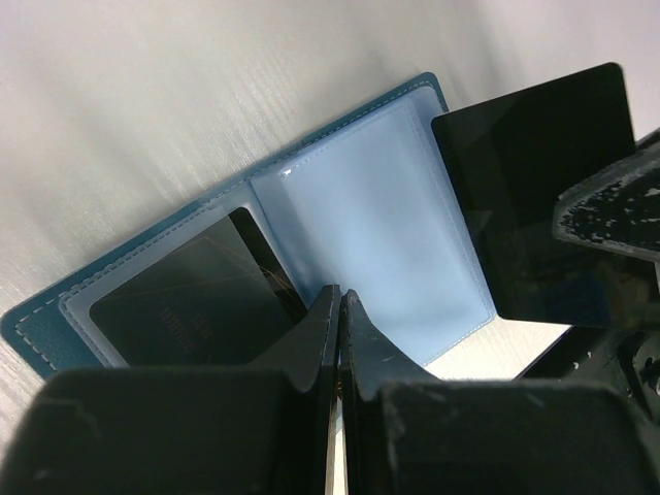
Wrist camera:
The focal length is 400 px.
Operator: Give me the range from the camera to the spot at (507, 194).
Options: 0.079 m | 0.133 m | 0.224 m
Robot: 0.133 m
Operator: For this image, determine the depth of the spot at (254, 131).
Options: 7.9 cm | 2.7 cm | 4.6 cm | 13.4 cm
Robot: 13.4 cm
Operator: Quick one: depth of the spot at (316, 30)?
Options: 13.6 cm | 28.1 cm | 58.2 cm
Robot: 13.6 cm
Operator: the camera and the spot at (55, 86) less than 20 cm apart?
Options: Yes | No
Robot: Yes
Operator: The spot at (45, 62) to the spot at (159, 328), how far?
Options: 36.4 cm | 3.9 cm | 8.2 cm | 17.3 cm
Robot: 8.2 cm
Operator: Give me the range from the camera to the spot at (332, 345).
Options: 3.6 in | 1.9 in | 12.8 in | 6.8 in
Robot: 3.6 in
